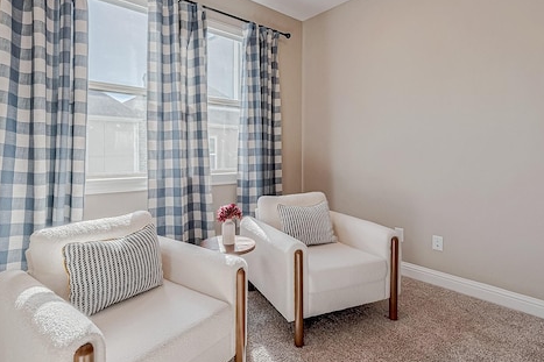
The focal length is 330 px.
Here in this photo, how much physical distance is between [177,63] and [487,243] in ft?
9.07

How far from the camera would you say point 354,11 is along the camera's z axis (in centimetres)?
329

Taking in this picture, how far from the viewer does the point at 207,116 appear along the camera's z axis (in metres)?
2.95

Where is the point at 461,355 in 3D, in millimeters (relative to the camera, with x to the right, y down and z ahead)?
(1013, 939, 1965)

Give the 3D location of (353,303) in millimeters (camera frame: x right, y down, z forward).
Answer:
(487, 746, 2135)

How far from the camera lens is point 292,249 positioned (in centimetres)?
191

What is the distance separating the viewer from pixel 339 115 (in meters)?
3.50

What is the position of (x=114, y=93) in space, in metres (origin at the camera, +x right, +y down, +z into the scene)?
(-1.23, -0.68, 2.38)

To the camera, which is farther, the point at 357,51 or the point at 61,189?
the point at 357,51

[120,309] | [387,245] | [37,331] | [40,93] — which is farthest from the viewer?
[387,245]

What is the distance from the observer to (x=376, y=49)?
124 inches

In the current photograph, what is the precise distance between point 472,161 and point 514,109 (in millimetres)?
440

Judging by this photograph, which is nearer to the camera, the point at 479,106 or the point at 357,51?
the point at 479,106

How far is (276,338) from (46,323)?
137cm

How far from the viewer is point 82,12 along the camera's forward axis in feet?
6.48

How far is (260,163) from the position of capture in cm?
328

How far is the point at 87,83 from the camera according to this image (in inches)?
82.0

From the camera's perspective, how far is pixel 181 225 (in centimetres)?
262

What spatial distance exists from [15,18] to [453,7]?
10.3 ft

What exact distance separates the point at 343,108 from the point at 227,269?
96.1 inches

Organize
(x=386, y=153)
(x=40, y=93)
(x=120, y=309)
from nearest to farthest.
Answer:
(x=120, y=309), (x=40, y=93), (x=386, y=153)

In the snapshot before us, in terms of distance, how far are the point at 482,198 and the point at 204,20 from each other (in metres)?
2.64

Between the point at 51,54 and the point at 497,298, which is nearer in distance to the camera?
the point at 51,54
